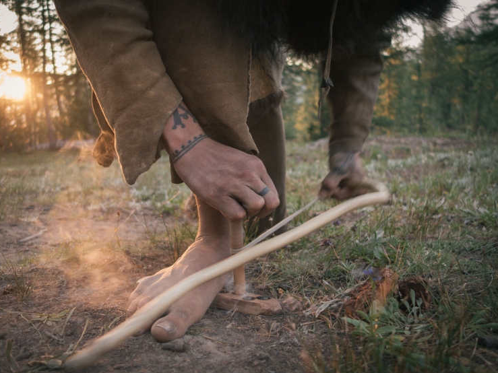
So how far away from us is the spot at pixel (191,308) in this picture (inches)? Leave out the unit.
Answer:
31.7
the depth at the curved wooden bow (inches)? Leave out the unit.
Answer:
27.0
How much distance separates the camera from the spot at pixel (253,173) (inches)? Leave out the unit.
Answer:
29.7
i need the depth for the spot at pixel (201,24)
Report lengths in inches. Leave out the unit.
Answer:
32.6
